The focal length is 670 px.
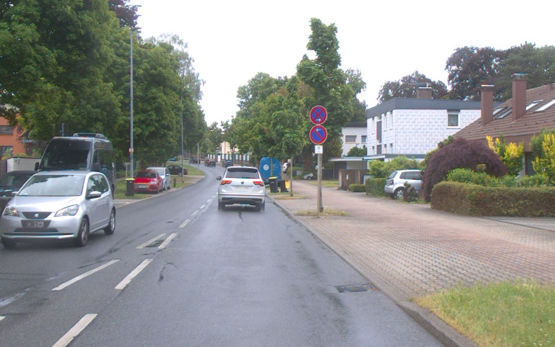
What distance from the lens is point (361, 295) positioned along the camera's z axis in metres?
8.05

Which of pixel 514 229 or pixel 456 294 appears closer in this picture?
pixel 456 294

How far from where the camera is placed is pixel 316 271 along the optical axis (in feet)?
32.9

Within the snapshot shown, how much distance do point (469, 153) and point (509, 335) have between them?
2484 centimetres

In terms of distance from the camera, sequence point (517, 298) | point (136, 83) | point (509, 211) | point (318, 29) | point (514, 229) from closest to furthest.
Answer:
1. point (517, 298)
2. point (514, 229)
3. point (509, 211)
4. point (318, 29)
5. point (136, 83)

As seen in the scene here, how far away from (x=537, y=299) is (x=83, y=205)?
9917 millimetres

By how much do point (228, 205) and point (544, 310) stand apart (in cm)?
2192

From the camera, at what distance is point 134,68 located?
41655mm

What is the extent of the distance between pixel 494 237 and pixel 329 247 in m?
3.56

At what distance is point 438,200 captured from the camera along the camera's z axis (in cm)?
2503

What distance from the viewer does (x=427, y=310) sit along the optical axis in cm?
678

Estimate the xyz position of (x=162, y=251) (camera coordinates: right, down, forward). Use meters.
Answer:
(-2.16, 1.39, 12.56)

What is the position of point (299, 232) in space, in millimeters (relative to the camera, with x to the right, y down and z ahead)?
(528, 1364, 16190)

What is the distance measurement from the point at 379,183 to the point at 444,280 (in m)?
27.3

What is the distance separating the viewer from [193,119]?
7601 cm

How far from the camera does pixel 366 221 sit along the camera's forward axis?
18.5 metres

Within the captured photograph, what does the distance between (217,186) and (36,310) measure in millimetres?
17346

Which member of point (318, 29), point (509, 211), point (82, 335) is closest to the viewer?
point (82, 335)

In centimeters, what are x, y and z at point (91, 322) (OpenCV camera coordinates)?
(-188, 144, 678)

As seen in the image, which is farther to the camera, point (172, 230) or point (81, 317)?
point (172, 230)

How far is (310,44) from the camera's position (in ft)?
78.1

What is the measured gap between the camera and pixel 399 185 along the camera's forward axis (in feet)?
109

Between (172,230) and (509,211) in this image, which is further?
(509,211)
